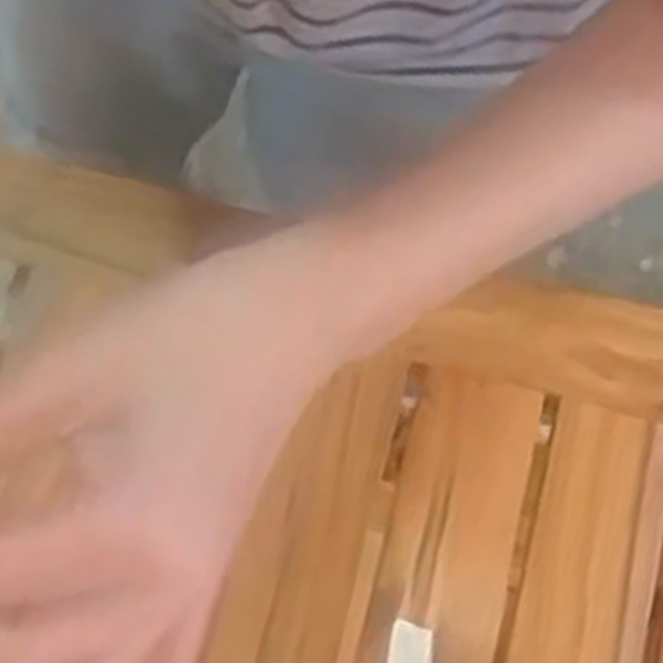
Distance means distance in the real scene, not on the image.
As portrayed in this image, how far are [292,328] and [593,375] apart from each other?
0.200 meters

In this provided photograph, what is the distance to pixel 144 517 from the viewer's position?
0.984 ft

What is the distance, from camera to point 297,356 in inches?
12.98

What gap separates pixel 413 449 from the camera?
482mm

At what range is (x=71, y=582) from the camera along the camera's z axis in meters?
0.297

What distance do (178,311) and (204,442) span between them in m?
0.037

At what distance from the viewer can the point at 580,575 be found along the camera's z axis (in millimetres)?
470

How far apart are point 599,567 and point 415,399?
0.089 metres

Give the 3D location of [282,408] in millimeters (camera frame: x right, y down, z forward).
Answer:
(-12, 19, 328)

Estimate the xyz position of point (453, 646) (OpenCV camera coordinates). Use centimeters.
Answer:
(4.3, 11.1, 45.7)

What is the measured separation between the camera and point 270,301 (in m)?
0.325

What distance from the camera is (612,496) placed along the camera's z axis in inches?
18.93

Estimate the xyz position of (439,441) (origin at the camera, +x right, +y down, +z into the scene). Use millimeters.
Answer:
(39, 41, 484)

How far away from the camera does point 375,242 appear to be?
13.33 inches

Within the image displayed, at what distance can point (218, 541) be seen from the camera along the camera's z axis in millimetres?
312
